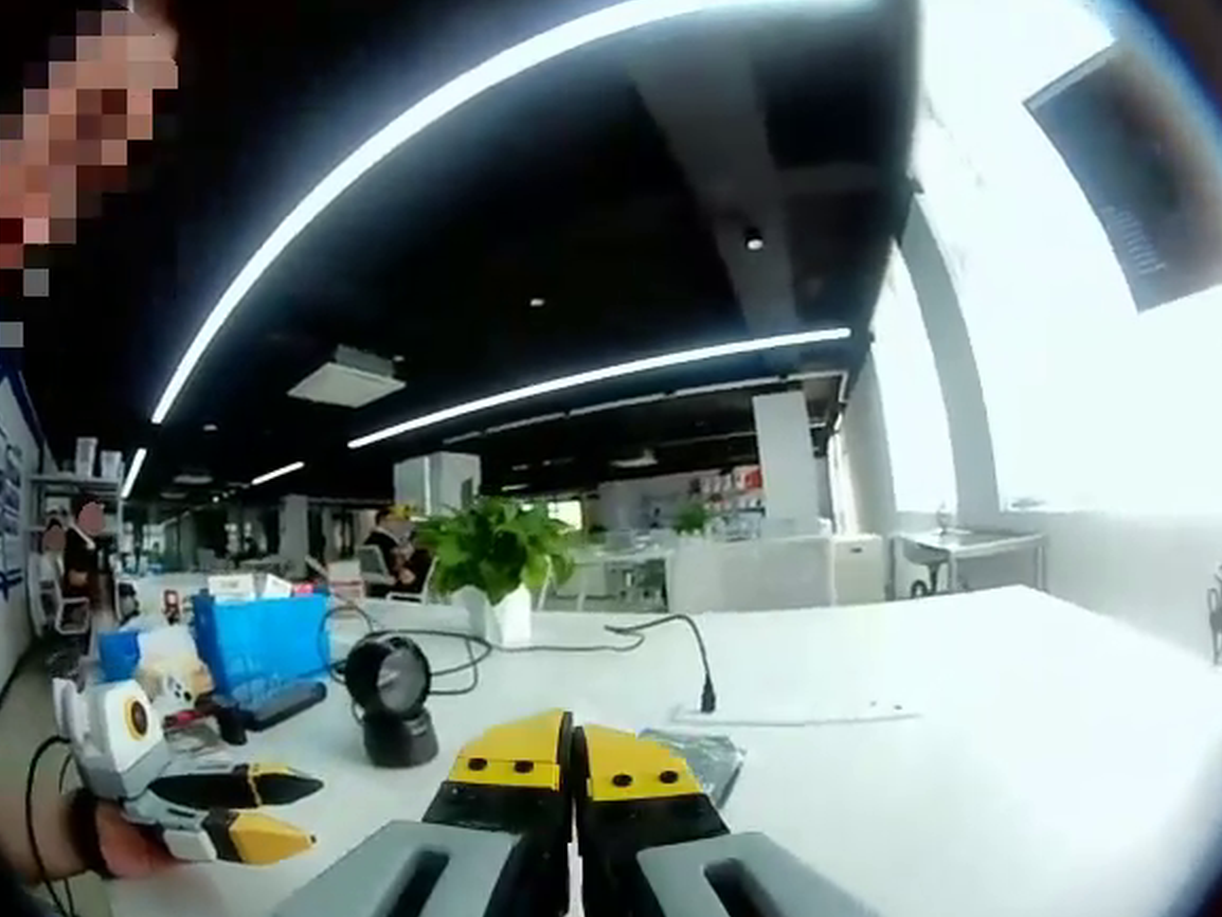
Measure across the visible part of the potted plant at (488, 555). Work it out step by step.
Actual size ≈ 26.1 cm
Edges: (432, 519), (539, 588)
Size in pixels = √((539 - 432)² + (588 - 519)²) = 127 px
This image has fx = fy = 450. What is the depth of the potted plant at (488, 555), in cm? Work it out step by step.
Depth = focal length × actual size / size in pixels = 450 × 26.1 / 127 = 92.5 cm
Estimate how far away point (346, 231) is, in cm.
206.9
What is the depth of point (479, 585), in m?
0.874
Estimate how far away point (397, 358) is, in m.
3.733
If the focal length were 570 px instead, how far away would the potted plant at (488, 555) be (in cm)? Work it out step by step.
Depth = focal length × actual size / size in pixels = 570 × 26.1 / 127 = 117.1 cm
